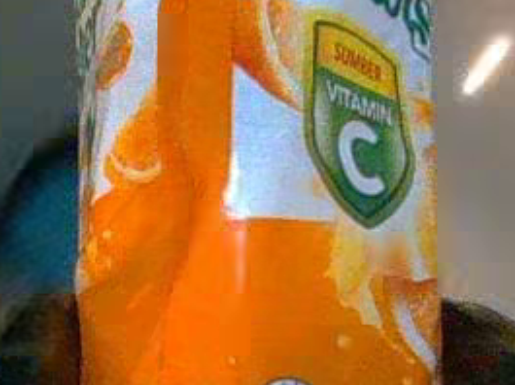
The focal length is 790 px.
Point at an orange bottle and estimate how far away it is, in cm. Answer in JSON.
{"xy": [257, 212], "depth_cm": 8.1}
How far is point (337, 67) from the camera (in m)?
0.09
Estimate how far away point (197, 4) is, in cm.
8.8
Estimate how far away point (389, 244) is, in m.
0.08
